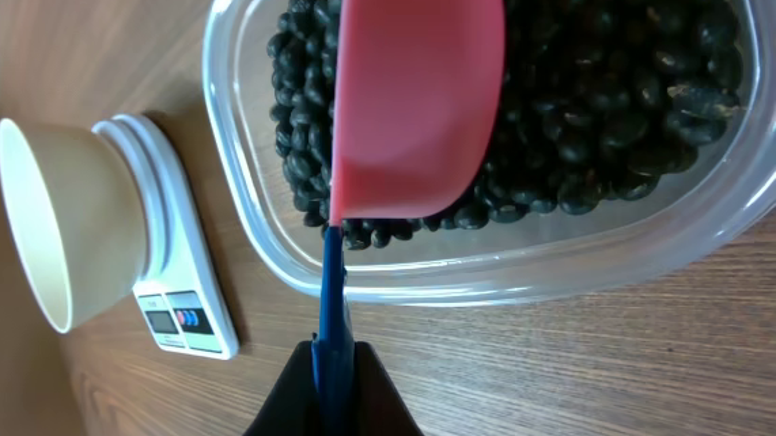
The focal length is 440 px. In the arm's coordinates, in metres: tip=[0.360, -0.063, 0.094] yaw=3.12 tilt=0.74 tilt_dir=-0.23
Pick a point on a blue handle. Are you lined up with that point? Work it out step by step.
Blue handle: pixel (333, 340)
Going straight down, the gripper lands at: (427, 300)
Error right in the image: about 0.009 m (measured parallel to the ground, though from here the point appears left of the landing spot)
Error up in the image: about 0.015 m (measured parallel to the ground, though from here the point appears below the landing spot)
Image right, in the arm's axes = (cos(yaw), sin(yaw)) = (cos(3.12), sin(3.12)) = (-1.000, 0.022)
Image up, in the arm's axes = (-sin(yaw), cos(yaw)) = (-0.022, -1.000)
Move = error right * image right + error up * image up = 0.009 * (-1.000, 0.022) + 0.015 * (-0.022, -1.000) = (-0.009, -0.015) m
New position = tip + move = (0.360, -0.063) + (-0.009, -0.015) = (0.351, -0.078) m
Distance to move = sqrt((-0.009)^2 + (-0.015)^2) = 0.017 m
Lined up (within 0.02 m)? 0.017 < 0.02, so yes
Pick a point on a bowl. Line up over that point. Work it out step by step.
Bowl: pixel (553, 256)
Going straight down, the gripper lands at: (427, 300)
Error right in the image: about 0.031 m
Error up in the image: about 0.022 m
Image right, in the arm's axes = (cos(yaw), sin(yaw)) = (cos(3.12), sin(3.12)) = (-1.000, 0.022)
Image up, in the arm's axes = (-sin(yaw), cos(yaw)) = (-0.022, -1.000)
Move = error right * image right + error up * image up = 0.031 * (-1.000, 0.022) + 0.022 * (-0.022, -1.000) = (-0.031, -0.021) m
New position = tip + move = (0.360, -0.063) + (-0.031, -0.021) = (0.329, -0.084) m
Distance to move = sqrt((-0.031)^2 + (-0.021)^2) = 0.037 m
Lined up to begin with (within 0.02 m)? 0.037 >= 0.02, so no
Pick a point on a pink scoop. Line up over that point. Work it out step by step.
Pink scoop: pixel (420, 52)
Going straight down, the gripper lands at: (427, 300)
Error right in the image: about -0.001 m
Error up in the image: about 0.065 m
Image right, in the arm's axes = (cos(yaw), sin(yaw)) = (cos(3.12), sin(3.12)) = (-1.000, 0.022)
Image up, in the arm's axes = (-sin(yaw), cos(yaw)) = (-0.022, -1.000)
Move = error right * image right + error up * image up = -0.001 * (-1.000, 0.022) + 0.065 * (-0.022, -1.000) = (0.000, -0.065) m
New position = tip + move = (0.360, -0.063) + (0.000, -0.065) = (0.360, -0.128) m
Distance to move = sqrt(0.000^2 + (-0.065)^2) = 0.065 m
Lined up to begin with (within 0.02 m)? 0.065 >= 0.02, so no
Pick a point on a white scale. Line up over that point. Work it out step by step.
White scale: pixel (175, 291)
Going straight down, the gripper lands at: (427, 300)
Error right in the image: about -0.268 m
Error up in the image: about -0.116 m (measured parallel to the ground, though from here the point appears above the landing spot)
Image right, in the arm's axes = (cos(yaw), sin(yaw)) = (cos(3.12), sin(3.12)) = (-1.000, 0.022)
Image up, in the arm's axes = (-sin(yaw), cos(yaw)) = (-0.022, -1.000)
Move = error right * image right + error up * image up = -0.268 * (-1.000, 0.022) + (-0.116) * (-0.022, -1.000) = (0.271, 0.110) m
New position = tip + move = (0.360, -0.063) + (0.271, 0.110) = (0.631, 0.047) m
Distance to move = sqrt(0.271^2 + 0.110^2) = 0.292 m
Lined up to begin with (within 0.02 m)? 0.292 >= 0.02, so no
